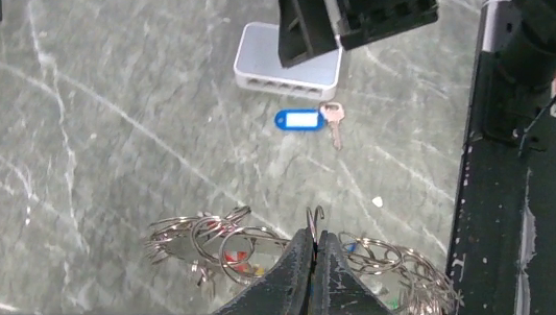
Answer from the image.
The photo places the point at (394, 190) at a depth of 419 mm.
The camera is separated from the point at (463, 291) by 370 mm.
The depth of the point at (13, 130) is 454 mm.
Relative to the camera, the point at (422, 68) sits at a depth of 488 mm.
Between the point at (528, 206) and the point at (411, 92), the one closer to the camera is the point at (528, 206).
The photo places the point at (365, 187) at a depth of 421 mm.
distance from the point at (528, 206) to the point at (394, 190) is roughly 131 mm
